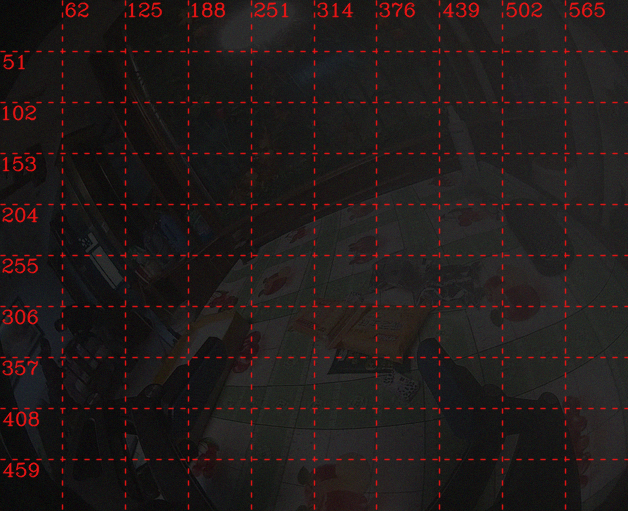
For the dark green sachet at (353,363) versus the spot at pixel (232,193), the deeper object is the spot at pixel (232,193).
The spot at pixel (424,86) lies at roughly 36in from the camera.
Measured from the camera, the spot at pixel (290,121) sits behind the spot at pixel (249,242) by 16in.
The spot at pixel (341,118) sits 44in from the camera.
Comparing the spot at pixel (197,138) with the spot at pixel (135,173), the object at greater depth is the spot at pixel (135,173).
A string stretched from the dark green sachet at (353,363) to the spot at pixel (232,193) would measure 57in.
